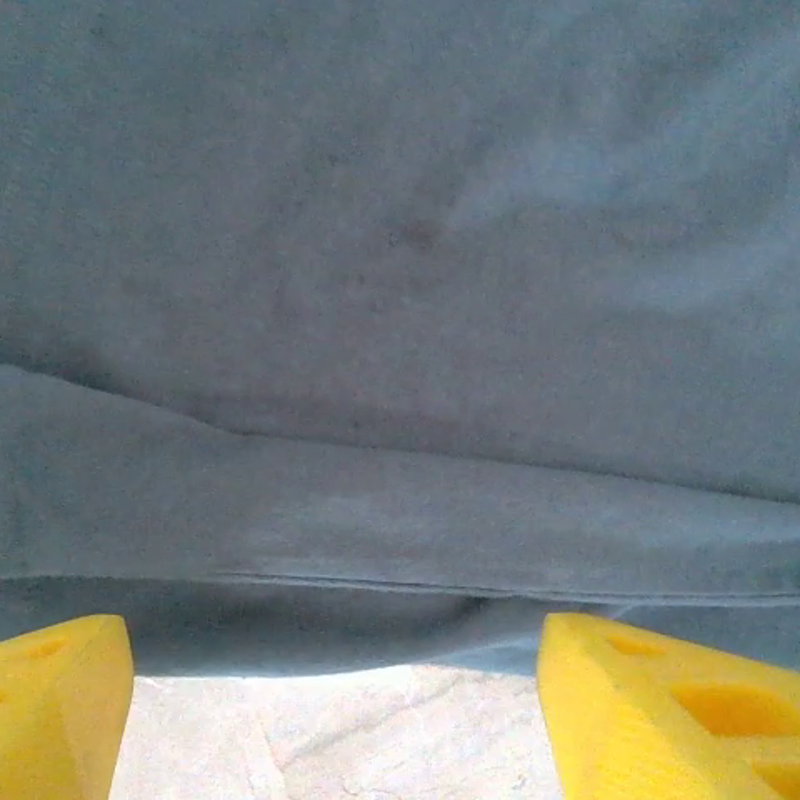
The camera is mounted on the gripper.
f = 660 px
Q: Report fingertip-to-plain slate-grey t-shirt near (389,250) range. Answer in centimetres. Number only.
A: 12.2
